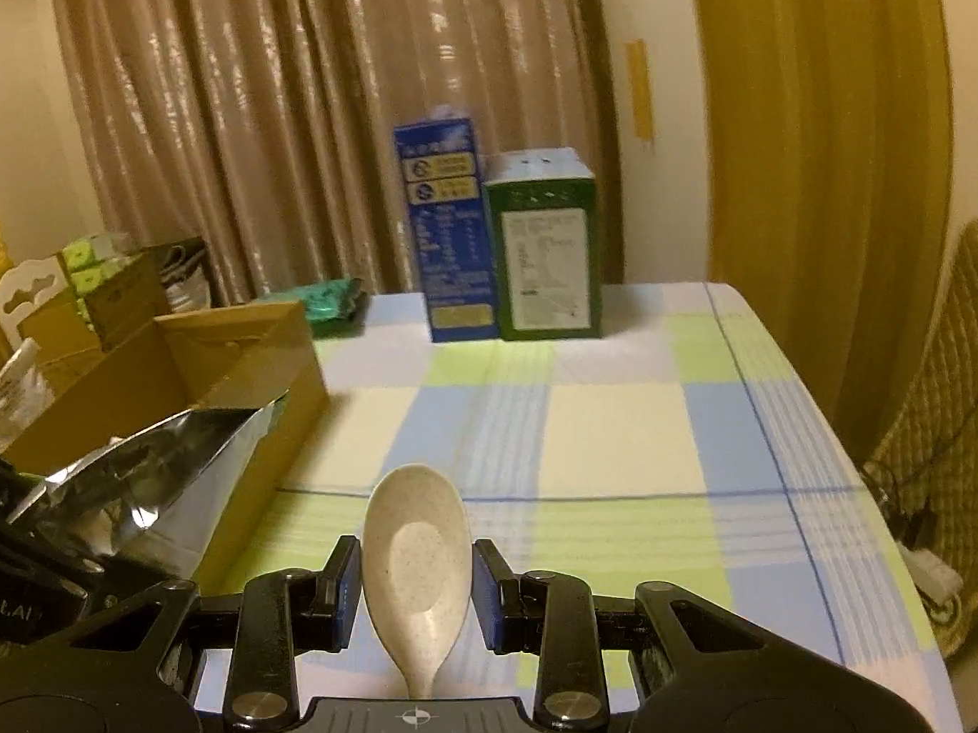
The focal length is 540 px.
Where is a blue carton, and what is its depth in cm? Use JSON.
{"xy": [434, 150], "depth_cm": 53.4}
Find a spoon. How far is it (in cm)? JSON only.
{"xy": [414, 540], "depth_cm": 14.7}
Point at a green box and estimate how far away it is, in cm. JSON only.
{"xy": [537, 191], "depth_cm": 53.2}
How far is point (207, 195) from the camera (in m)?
1.542
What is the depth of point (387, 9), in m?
1.193
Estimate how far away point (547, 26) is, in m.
1.111
